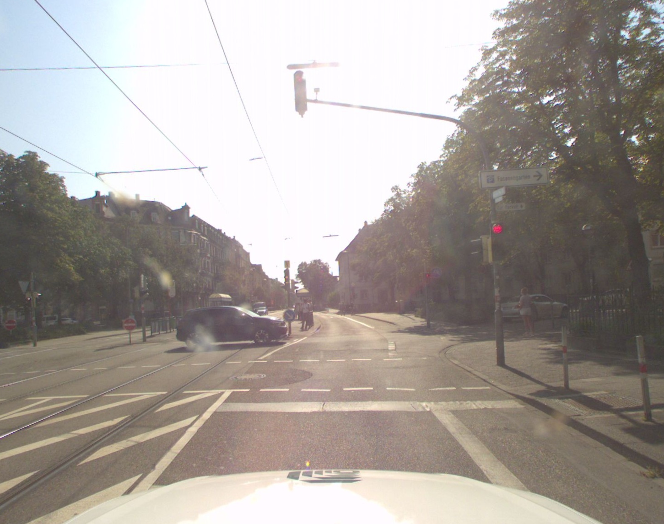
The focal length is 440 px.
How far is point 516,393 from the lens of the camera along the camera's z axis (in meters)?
6.91

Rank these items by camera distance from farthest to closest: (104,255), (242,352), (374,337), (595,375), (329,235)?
(329,235)
(104,255)
(374,337)
(242,352)
(595,375)

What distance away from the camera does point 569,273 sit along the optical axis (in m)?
53.3

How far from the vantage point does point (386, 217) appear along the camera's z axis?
3160cm

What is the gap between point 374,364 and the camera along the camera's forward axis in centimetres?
1067

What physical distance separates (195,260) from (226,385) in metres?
49.8

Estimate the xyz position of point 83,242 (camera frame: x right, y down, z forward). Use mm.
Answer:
(-20556, -1575, 36314)

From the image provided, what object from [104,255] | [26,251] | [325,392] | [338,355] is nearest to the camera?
[325,392]

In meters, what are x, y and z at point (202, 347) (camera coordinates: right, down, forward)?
(-5.19, 3.36, 17.25)

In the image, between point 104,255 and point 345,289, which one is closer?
point 104,255

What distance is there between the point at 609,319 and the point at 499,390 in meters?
6.38

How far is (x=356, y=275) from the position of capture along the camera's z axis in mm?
77840

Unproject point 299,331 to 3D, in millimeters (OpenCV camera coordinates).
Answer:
(-1786, 3790, 23964)

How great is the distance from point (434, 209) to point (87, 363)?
67.1 ft

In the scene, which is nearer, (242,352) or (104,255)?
(242,352)

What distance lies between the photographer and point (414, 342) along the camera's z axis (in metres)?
15.7

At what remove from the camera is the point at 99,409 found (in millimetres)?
6526

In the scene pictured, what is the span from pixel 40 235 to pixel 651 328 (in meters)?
33.5

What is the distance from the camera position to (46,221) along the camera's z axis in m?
31.6

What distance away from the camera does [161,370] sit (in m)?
10.8

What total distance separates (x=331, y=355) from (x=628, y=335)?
7.11 m

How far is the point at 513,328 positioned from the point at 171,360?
1456 centimetres

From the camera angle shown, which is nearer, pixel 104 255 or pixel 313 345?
pixel 313 345
